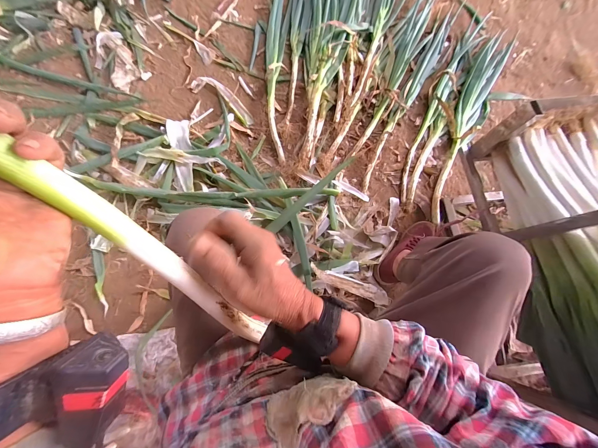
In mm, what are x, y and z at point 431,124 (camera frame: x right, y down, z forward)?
(451, -338, 879)

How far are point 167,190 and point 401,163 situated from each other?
74.6 cm

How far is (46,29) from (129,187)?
0.70m

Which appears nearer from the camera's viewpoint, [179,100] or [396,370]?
[396,370]

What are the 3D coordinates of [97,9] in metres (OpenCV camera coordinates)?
(-0.713, -0.761, 0.915)

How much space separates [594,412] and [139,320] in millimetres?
985

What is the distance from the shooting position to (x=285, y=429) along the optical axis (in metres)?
0.23

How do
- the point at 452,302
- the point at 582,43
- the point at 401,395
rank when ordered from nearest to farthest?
the point at 401,395
the point at 452,302
the point at 582,43

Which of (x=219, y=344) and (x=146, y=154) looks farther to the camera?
(x=146, y=154)

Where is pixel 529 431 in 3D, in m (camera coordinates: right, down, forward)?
(0.178, 0.160, 0.199)

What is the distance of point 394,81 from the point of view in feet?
2.89

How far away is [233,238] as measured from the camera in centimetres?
23.8

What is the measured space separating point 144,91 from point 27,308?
0.95m

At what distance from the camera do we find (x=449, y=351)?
25.8 cm

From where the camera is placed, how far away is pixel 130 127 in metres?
0.82

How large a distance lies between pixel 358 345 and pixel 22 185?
275 millimetres

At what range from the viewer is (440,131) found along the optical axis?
870 mm

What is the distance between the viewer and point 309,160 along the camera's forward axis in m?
0.82

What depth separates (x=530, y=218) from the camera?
0.56 m

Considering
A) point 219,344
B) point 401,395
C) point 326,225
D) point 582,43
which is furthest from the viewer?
point 582,43

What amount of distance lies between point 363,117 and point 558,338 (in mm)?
758

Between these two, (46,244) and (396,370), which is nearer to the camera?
(46,244)

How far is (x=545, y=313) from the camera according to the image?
0.54 meters
